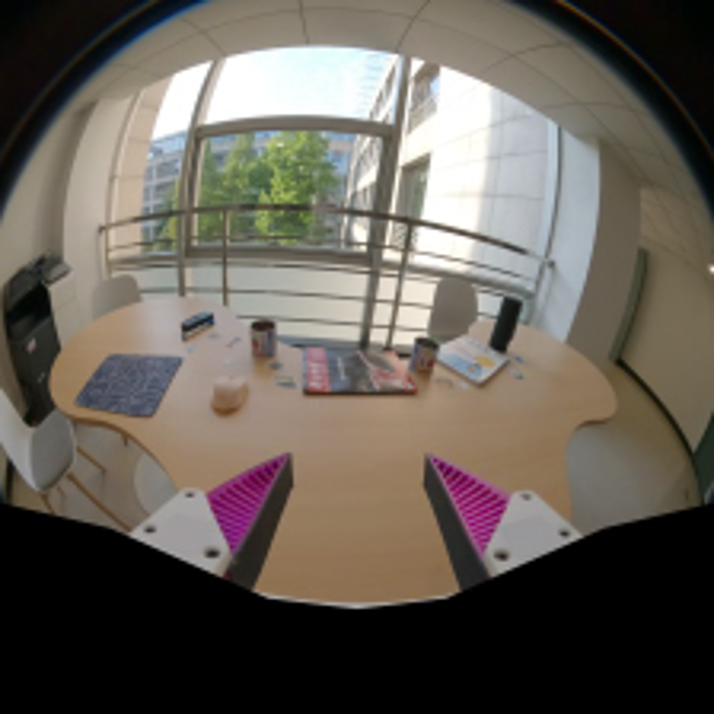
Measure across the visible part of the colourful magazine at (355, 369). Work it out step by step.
Physical size ≈ 26.5 cm
Edges: (304, 369), (403, 369)
Size in the image = 403 − 304 = 99 px
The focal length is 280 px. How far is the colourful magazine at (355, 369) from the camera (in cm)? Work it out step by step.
Depth = focal length × physical size / size in the image = 280 × 26.5 / 99 = 74.9 cm
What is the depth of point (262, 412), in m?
0.55
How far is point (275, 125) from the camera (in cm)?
136.7
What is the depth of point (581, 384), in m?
0.84
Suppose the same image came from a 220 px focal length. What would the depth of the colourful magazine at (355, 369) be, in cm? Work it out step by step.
Depth = focal length × physical size / size in the image = 220 × 26.5 / 99 = 58.9 cm
